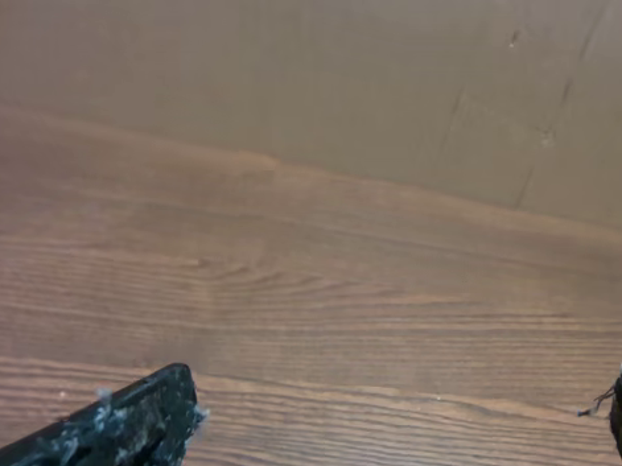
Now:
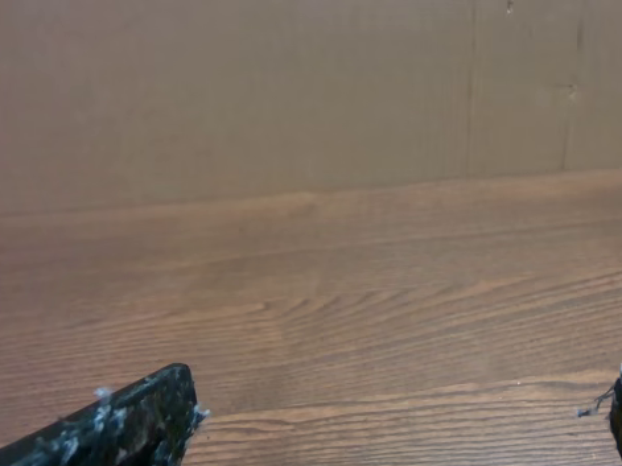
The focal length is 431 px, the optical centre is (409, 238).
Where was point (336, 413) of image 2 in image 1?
[252, 390]
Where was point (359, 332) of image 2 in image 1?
[293, 313]
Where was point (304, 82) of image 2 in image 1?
[296, 48]
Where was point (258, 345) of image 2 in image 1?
[183, 302]
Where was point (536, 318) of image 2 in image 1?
[466, 340]
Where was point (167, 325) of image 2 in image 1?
[85, 257]
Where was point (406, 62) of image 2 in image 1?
[402, 62]
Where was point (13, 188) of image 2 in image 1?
out of view
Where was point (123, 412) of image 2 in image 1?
on the gripper
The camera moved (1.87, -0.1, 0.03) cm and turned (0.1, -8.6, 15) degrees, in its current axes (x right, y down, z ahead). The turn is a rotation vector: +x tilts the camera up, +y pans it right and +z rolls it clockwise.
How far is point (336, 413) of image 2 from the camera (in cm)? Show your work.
In image 1: (252, 390)
Lens distortion: small
With the camera's turn undone = (252, 390) rotated by (-0.1, 8.6, -15) degrees = (364, 412)
Parallax in x = 364 - 336 = 28 px
Pixels from centre = 364 - 409 = -45 px
Depth = (focal length · move right - pixels from centre · move ahead) / parallax = (431 · 1.87 - (-45) · 0.03) / 28 = (805.97 - (-1.35)) / 28 = 807.32 / 28 = 28.8 cm
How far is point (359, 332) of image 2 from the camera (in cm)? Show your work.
In image 1: (293, 313)
Lens distortion: small
With the camera's turn undone = (293, 313) rotated by (-0.1, 8.6, -15) degrees = (382, 330)
Parallax in x = 382 - 359 = 23 px
Pixels from centre = 382 - 409 = -27 px
Depth = (focal length · move right - pixels from centre · move ahead) / parallax = (431 · 1.87 - (-27) · 0.03) / 23 = (805.97 - (-0.81)) / 23 = 806.78 / 23 = 35.1 cm
